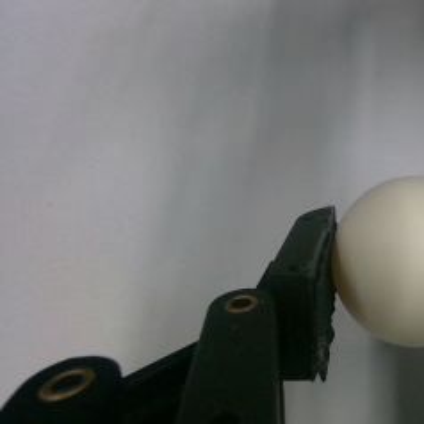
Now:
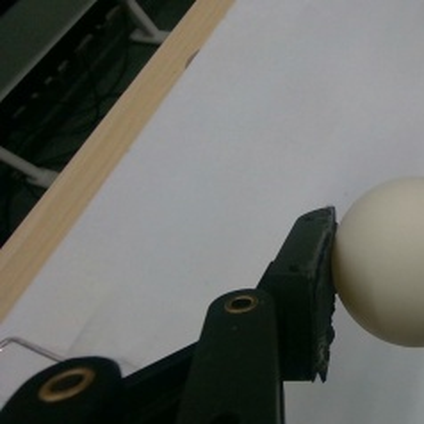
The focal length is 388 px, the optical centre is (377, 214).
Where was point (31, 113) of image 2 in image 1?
out of view
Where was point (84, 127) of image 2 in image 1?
out of view
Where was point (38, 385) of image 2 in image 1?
on the gripper
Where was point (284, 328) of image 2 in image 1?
on the gripper
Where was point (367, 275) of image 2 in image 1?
moved
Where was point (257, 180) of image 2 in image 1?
out of view
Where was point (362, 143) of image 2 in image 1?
out of view
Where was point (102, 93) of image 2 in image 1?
out of view
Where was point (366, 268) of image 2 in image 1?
moved
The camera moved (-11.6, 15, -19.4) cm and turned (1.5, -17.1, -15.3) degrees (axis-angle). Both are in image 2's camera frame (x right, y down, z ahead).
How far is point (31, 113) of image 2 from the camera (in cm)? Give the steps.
In image 1: out of view, so can't triangulate
Estimated depth: about 165.2 cm
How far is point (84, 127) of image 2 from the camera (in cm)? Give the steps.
In image 1: out of view, so can't triangulate
Estimated depth: about 154.9 cm
